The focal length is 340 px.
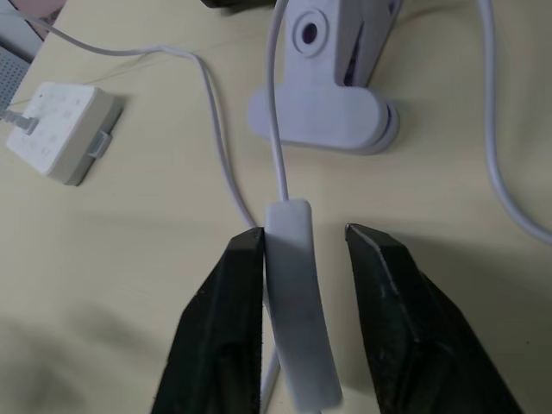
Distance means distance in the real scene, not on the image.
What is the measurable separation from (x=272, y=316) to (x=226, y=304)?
2.5 cm

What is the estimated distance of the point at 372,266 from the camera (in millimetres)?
77

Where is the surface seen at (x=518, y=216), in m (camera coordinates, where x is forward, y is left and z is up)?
(0.102, -0.075, -0.003)

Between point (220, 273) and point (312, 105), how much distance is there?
9.9 centimetres

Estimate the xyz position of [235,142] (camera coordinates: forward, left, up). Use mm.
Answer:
(196, 21, 37)

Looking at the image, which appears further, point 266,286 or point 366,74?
point 366,74

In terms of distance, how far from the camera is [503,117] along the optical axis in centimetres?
11.5

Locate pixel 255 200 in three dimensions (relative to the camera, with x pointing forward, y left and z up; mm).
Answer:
(170, 8, 3)

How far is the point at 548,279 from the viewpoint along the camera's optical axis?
9.4 cm

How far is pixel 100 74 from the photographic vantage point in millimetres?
355

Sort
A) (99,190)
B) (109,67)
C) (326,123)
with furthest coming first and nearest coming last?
1. (109,67)
2. (99,190)
3. (326,123)

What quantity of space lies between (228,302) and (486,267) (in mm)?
83

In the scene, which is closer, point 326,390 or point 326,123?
point 326,390

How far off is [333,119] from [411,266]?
0.278ft

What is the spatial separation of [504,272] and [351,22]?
0.108 metres

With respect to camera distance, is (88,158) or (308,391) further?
(88,158)

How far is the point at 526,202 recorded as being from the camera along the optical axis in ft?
0.338

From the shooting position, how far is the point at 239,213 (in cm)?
17.2

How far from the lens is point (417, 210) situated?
0.395 ft

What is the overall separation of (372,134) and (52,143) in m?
0.273

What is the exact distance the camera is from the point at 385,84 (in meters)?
0.148

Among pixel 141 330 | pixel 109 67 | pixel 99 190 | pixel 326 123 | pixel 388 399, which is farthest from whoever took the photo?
pixel 109 67

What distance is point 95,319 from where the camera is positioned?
0.210 m
